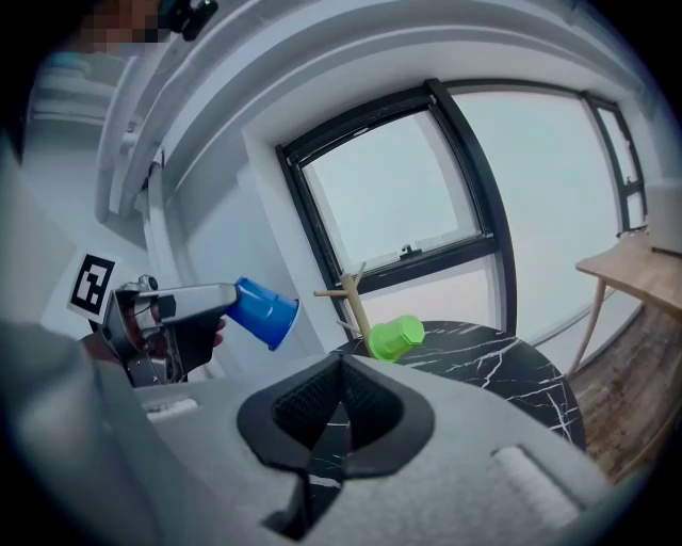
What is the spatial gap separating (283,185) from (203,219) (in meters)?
0.493

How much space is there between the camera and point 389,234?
0.830m

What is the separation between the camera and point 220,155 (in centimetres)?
57.4

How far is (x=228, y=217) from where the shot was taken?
634mm

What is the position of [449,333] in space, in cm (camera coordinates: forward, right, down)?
(47.6, 36.4, 20.7)

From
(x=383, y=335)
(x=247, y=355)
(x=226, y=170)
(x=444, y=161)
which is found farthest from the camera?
(x=247, y=355)

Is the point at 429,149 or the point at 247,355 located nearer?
the point at 429,149

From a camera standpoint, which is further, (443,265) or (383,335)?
(443,265)

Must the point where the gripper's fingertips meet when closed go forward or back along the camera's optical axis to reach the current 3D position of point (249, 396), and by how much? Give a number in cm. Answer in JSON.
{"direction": "back", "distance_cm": 5.2}

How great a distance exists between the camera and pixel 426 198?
0.733 meters

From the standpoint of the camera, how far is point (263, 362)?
80.3 centimetres

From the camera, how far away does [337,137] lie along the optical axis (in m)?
0.683

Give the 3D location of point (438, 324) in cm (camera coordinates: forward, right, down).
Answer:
(54.6, 36.3, 19.6)

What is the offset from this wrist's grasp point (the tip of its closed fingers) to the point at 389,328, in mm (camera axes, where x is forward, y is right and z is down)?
(138, 81, 36)

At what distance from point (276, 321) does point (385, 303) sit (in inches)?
32.27

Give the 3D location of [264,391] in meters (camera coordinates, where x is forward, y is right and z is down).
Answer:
(0.059, -0.036, 0.054)

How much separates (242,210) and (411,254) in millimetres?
832

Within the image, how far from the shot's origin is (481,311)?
76.0 centimetres

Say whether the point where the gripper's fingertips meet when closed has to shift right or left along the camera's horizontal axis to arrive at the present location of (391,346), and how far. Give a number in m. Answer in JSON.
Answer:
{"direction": "right", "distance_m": 0.083}

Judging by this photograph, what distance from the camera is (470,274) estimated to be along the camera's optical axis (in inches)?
28.78

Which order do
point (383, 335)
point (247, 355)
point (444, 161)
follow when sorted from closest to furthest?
point (383, 335) < point (444, 161) < point (247, 355)

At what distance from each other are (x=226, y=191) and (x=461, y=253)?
3.828ft

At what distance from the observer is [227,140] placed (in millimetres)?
544

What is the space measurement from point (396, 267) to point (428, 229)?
266 millimetres

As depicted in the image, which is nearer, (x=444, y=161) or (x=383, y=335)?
(x=383, y=335)

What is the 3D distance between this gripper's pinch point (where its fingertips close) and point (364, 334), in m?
0.196

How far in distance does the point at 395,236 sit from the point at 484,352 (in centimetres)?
65.4
